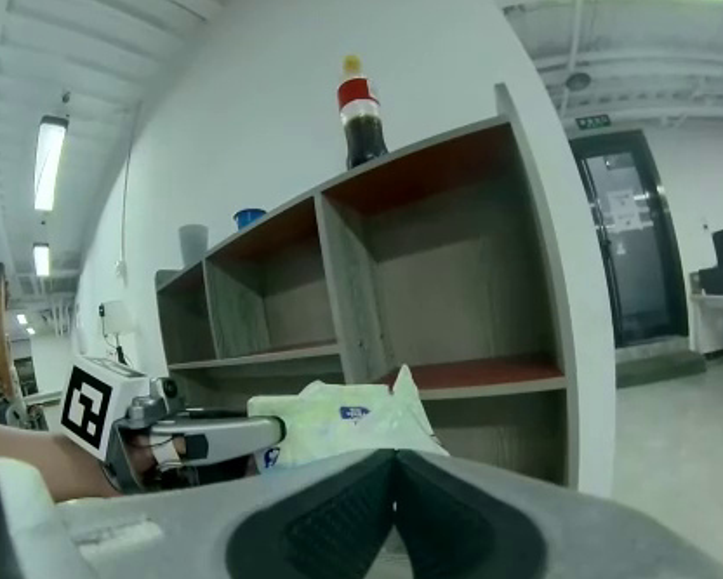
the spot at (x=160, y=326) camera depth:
65.4 cm
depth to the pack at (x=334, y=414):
17.7 cm
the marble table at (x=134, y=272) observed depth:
marble table not visible
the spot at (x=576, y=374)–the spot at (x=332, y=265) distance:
30.4 cm
